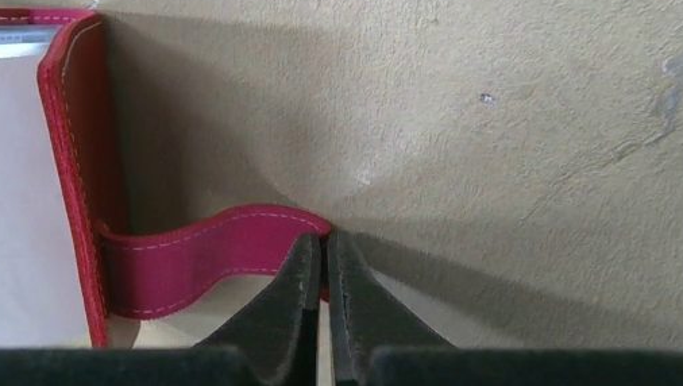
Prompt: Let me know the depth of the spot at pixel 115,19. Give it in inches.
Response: I'd estimate 6.5 inches.

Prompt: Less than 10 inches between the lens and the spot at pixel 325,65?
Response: Yes

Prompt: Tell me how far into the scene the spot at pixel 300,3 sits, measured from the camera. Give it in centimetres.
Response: Close to 13.6 centimetres.

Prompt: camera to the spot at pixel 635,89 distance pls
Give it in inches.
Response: Roughly 4.3 inches.

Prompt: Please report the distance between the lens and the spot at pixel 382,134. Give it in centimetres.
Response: The depth is 13.8 centimetres.

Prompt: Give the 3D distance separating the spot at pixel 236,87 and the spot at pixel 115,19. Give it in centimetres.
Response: ~4.5 centimetres

